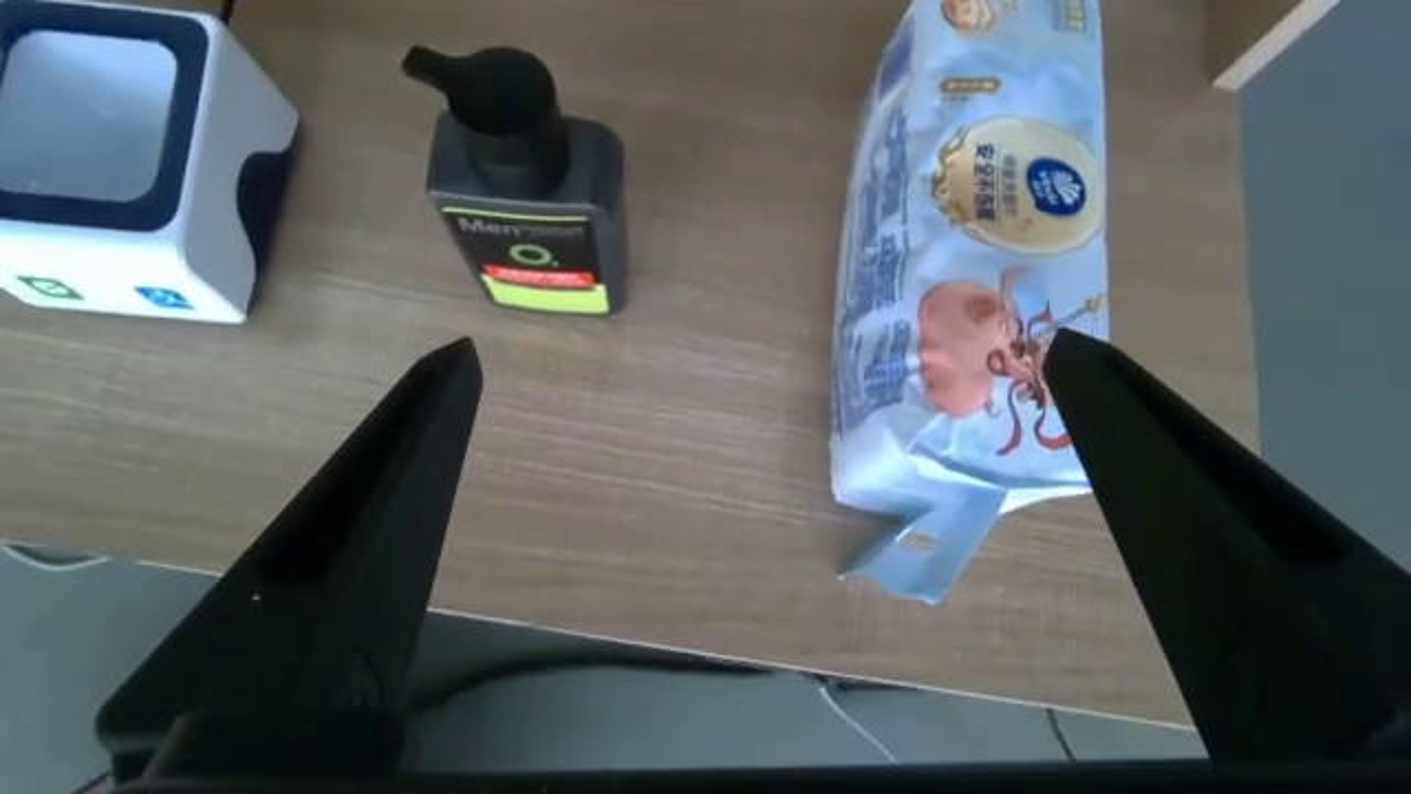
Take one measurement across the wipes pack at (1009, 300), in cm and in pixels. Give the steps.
Actual size ~ 9.5 cm
Edges: (838, 294), (1107, 304)
Size in pixels = sqrt((1107 - 838)**2 + (304 - 294)**2) = 269 px
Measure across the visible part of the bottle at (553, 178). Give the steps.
Actual size ~ 6.5 cm
Edges: (427, 184), (623, 175)
Size in pixels = sqrt((623 - 427)**2 + (184 - 175)**2) = 196 px
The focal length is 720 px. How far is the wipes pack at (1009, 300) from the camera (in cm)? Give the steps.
Distance = focal length * actual size / size in pixels = 720 * 9.5 / 269 = 25.4 cm
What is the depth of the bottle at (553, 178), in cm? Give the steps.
Distance = focal length * actual size / size in pixels = 720 * 6.5 / 196 = 23.9 cm
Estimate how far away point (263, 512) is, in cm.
30.4
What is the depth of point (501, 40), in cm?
37.5
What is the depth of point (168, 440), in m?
0.308
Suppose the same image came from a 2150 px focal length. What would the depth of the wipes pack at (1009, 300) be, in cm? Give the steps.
Distance = focal length * actual size / size in pixels = 2150 * 9.5 / 269 = 75.9 cm
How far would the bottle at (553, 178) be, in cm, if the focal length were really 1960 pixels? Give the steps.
Distance = focal length * actual size / size in pixels = 1960 * 6.5 / 196 = 65.0 cm
